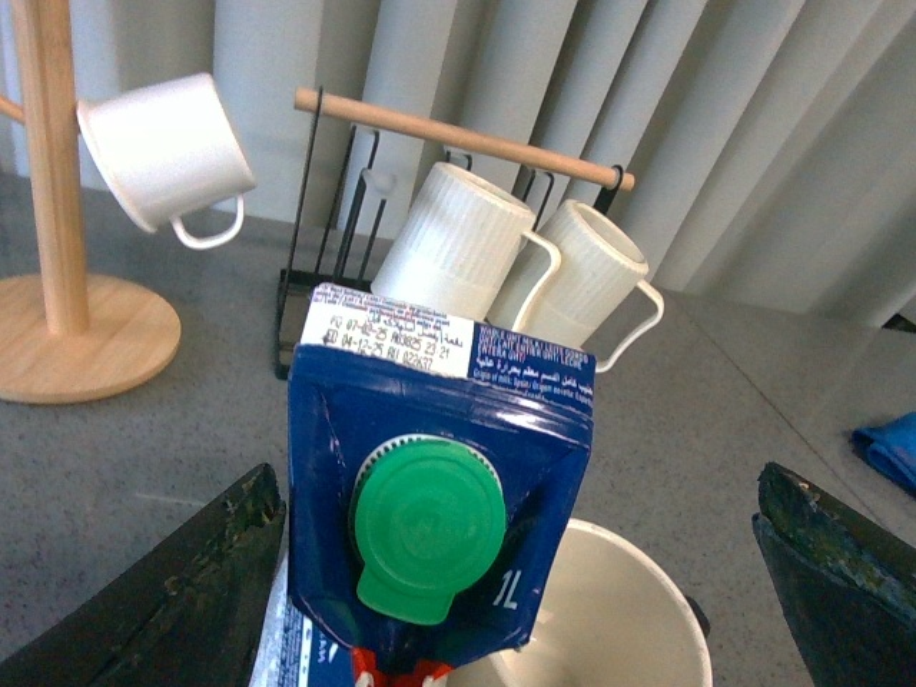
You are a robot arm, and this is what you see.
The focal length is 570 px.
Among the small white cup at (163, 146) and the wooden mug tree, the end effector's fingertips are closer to the small white cup.
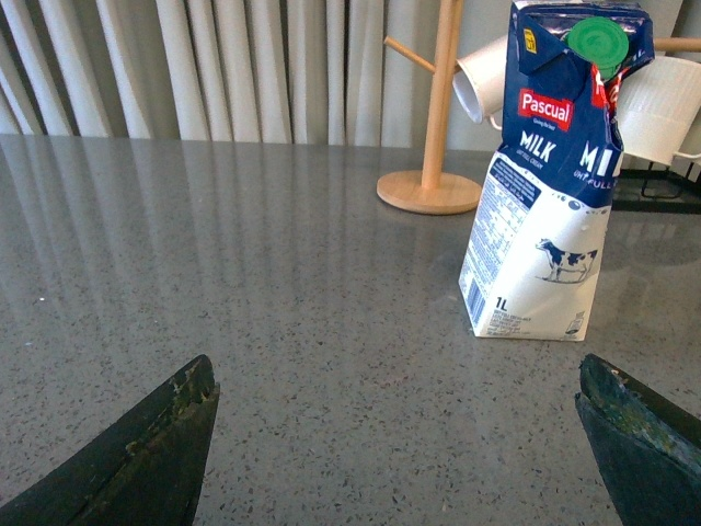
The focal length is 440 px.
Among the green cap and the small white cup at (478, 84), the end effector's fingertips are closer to the green cap.
